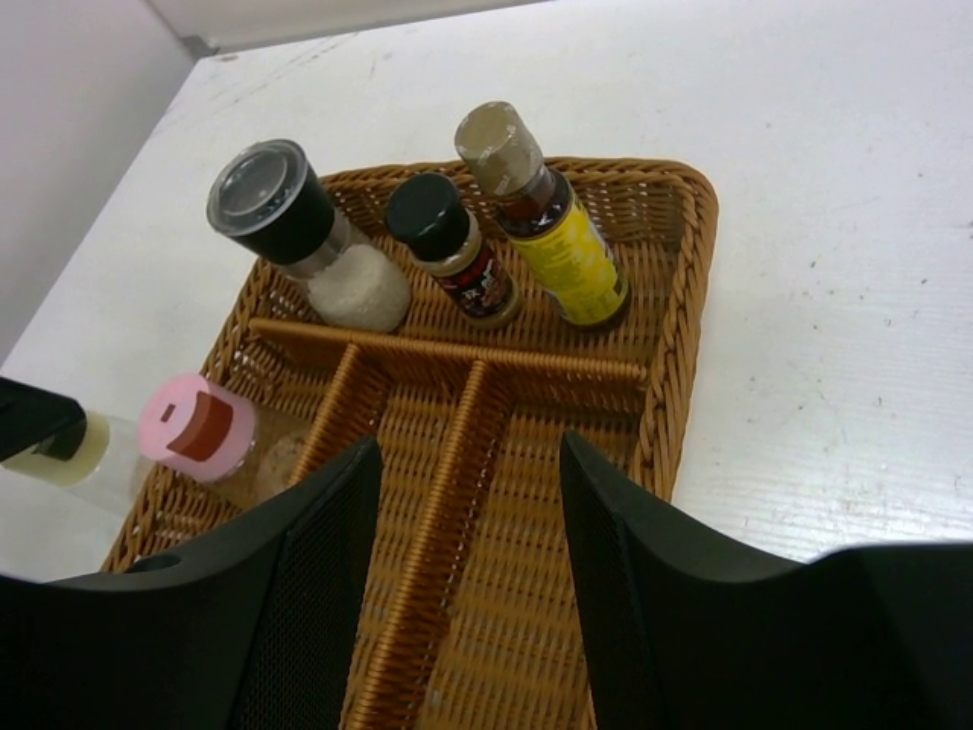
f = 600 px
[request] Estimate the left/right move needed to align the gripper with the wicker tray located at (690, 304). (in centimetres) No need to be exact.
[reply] 10 centimetres right to line up with the wicker tray located at (690, 304).
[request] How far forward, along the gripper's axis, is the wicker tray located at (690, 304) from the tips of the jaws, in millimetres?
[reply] The wicker tray located at (690, 304) is 120 millimetres ahead.
